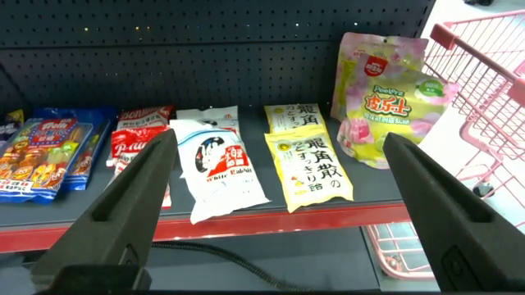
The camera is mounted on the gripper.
Q: If you read the photo like a line of Hebrew text, does the pink cart at pixel (474, 57) come after or before the middle?
A: after B: before
A: B
Q: Would pushing the pink cart at pixel (474, 57) away from the red shelf lip at pixel (25, 240) send it rightward in this image?
A: no B: yes
A: B
Q: Reading the picture upward from its lower edge, which comes last, the pink cart at pixel (474, 57) or the red shelf lip at pixel (25, 240)?
A: the pink cart B: the red shelf lip
A: A
Q: After applying np.flipud to the image, which would appear higher, the pink cart at pixel (474, 57) or the red shelf lip at pixel (25, 240)?
A: the red shelf lip B: the pink cart
A: A
